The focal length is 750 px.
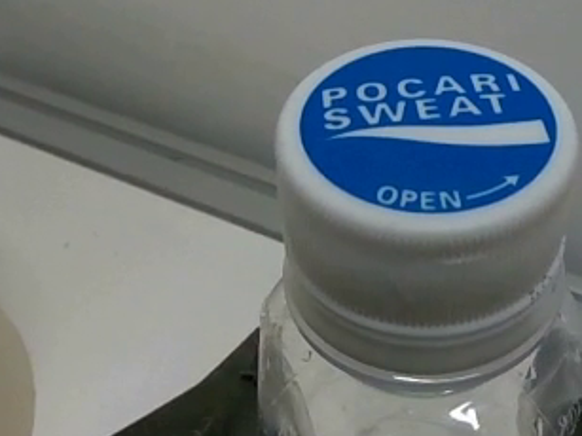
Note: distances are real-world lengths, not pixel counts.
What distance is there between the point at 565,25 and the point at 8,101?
1.078 ft

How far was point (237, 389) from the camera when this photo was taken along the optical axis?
0.369 feet

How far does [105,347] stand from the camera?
322mm

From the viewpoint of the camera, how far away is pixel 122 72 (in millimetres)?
471

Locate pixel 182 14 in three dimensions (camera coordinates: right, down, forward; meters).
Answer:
(-0.055, -0.107, 0.413)

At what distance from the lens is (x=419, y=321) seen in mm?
82

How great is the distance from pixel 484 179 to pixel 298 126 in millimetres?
22

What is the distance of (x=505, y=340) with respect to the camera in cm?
8.6

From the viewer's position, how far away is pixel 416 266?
7.6 cm

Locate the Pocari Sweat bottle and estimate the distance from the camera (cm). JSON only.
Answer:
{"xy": [419, 387], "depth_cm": 9.0}

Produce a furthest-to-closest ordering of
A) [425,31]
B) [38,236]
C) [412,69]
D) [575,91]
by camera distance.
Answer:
1. [38,236]
2. [425,31]
3. [575,91]
4. [412,69]

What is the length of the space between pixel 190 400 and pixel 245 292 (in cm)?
22.6

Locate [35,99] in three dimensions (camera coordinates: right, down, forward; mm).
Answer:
(-148, -70, 477)

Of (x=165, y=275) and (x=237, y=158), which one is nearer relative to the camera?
(x=165, y=275)

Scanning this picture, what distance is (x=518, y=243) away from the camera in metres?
0.075

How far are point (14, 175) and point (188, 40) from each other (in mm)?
113

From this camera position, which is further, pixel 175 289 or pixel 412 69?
pixel 175 289

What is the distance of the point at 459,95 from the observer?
0.279 ft
